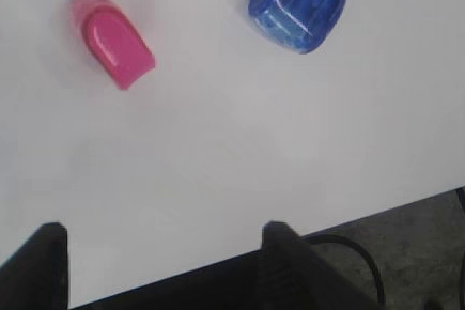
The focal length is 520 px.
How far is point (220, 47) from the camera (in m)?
0.24
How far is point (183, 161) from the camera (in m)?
0.26
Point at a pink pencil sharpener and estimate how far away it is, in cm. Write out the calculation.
Pixel: (110, 35)
Endpoints: (91, 51), (129, 21)
Apparent span = √((129 − 91)² + (51 − 21)²) = 48 px
Physical span ≈ 1.8 cm
Distance from the camera = focal length × physical span / apparent span = 520 × 1.8 / 48 = 19.5 cm
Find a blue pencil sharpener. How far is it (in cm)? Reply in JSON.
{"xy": [296, 5], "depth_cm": 23.1}
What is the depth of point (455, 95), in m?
0.29
